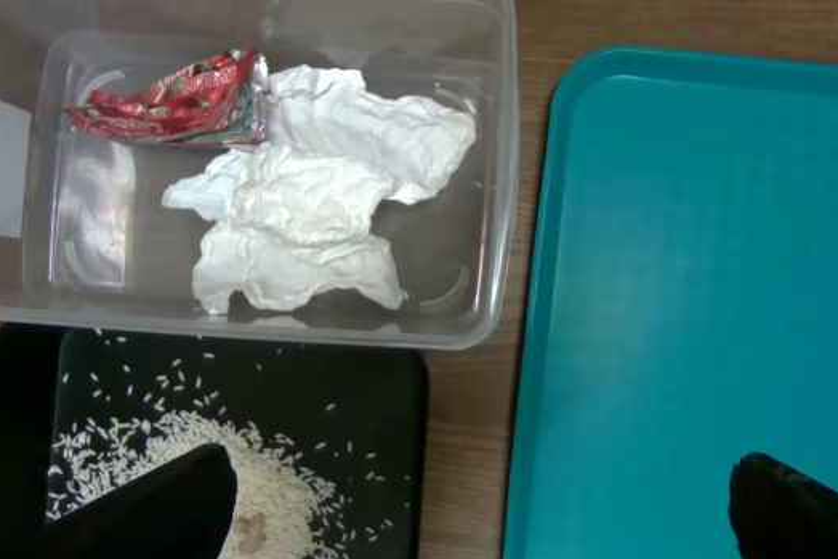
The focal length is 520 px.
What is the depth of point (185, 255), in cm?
34.9
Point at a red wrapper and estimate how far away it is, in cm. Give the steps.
Location: (201, 106)
Endpoints: (86, 101), (259, 94)
Size in pixels = sqrt((259 - 86)**2 + (101 - 94)**2) = 173 px
Physical size ~ 11.1 cm
Depth = focal length * physical size / size in pixels = 520 * 11.1 / 173 = 33.4 cm
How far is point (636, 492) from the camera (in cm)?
34.5
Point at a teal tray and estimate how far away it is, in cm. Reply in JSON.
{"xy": [699, 362], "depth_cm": 34.8}
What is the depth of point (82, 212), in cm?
34.5
